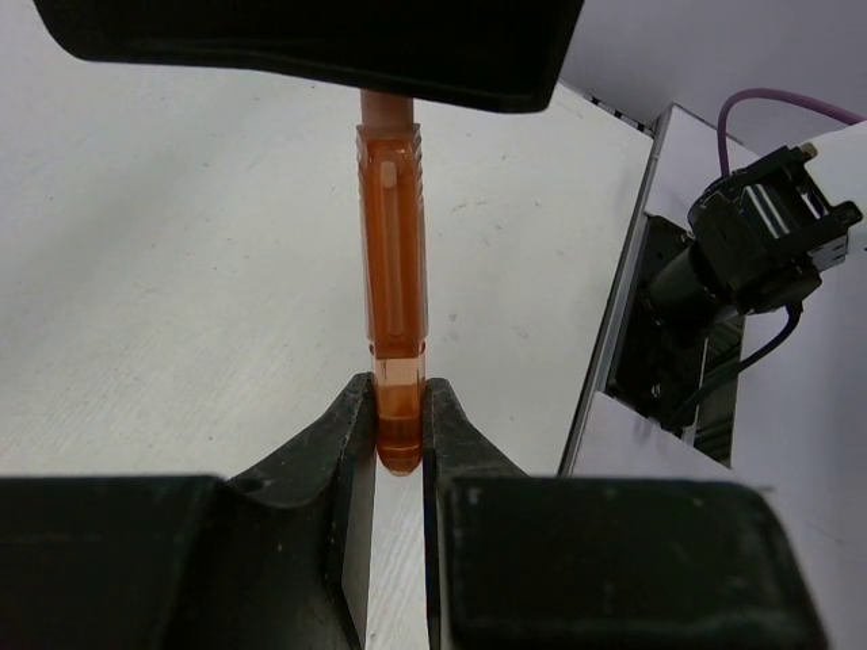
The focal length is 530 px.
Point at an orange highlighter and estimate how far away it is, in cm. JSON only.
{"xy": [389, 141], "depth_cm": 9.5}
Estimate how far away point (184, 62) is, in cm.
8.6
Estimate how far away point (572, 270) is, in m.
0.43
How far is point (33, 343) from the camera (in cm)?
28.9
